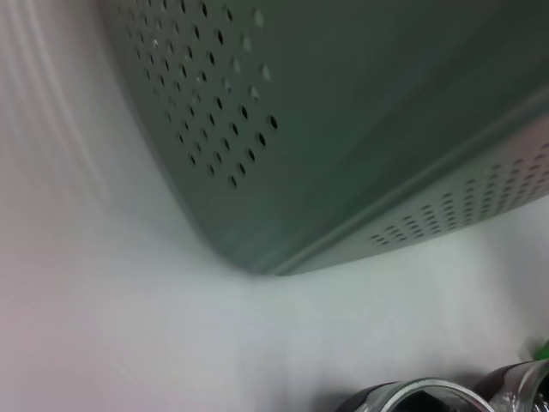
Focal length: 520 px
When pixel 331,166 and pixel 61,200 are compared by distance to the camera, the closer is pixel 331,166.
From the lens, pixel 20,15 is about 244 mm away.
Pixel 331,166 and pixel 141,267 are 108 mm apart.
